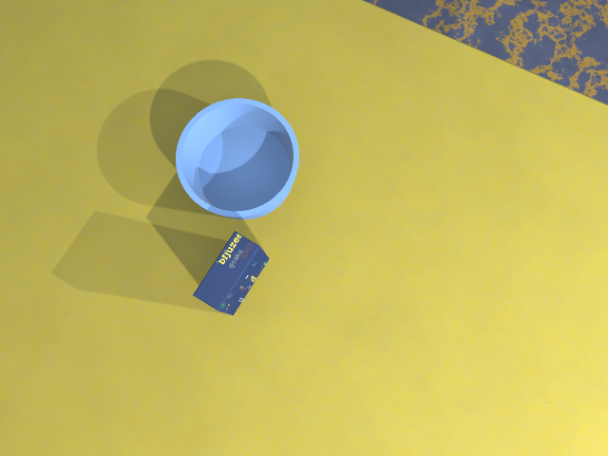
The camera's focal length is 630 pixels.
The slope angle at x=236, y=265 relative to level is 0 degrees.
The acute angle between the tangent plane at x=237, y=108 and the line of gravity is 9 degrees.
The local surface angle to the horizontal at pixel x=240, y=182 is 0 degrees.
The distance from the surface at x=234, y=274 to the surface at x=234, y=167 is 0.118 m.
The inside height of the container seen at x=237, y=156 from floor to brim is 0.037 m.
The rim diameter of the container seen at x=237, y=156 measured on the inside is 0.088 m.
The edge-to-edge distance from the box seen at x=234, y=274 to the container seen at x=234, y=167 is 0.016 m.
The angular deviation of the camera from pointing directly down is 11 degrees.
